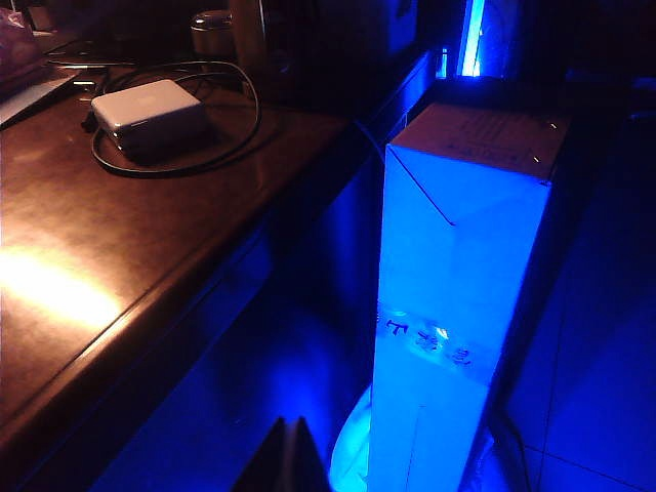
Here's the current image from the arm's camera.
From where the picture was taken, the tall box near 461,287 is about 0.37 m away.
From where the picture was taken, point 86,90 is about 0.53 m away.
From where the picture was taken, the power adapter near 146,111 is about 0.40 m away.
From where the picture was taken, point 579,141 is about 0.40 m away.
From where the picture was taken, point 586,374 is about 1.01 m away.
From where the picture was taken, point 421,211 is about 0.35 m away.
